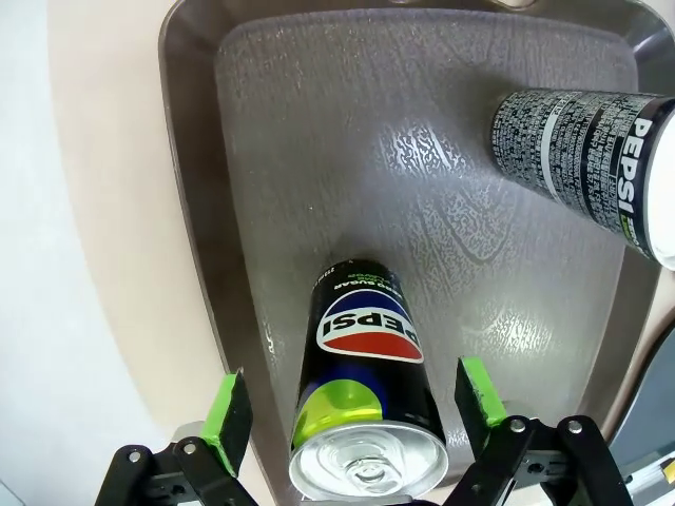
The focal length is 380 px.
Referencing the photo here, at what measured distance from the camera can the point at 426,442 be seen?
107 millimetres

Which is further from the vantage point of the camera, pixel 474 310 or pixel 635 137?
pixel 474 310

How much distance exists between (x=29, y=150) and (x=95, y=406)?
0.21 m

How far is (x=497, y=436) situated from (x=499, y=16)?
0.19m

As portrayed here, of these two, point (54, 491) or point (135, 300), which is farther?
point (54, 491)

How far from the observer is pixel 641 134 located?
7.6 centimetres

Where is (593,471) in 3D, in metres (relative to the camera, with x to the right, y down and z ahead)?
(0.060, 0.050, 0.065)

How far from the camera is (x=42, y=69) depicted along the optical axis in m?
0.16

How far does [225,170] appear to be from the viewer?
18.6cm

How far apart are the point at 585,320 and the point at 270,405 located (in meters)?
0.23

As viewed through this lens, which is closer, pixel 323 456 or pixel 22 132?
pixel 323 456

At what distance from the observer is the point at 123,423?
0.27 m

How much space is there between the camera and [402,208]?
19.8 cm

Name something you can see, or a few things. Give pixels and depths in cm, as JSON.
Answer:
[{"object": "can", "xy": [364, 349], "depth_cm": 13.1}]

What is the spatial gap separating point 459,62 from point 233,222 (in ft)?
0.47

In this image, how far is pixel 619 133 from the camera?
85 mm

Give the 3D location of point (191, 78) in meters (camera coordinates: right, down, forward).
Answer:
(-0.069, -0.085, 0.158)

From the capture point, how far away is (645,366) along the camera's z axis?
0.26 metres
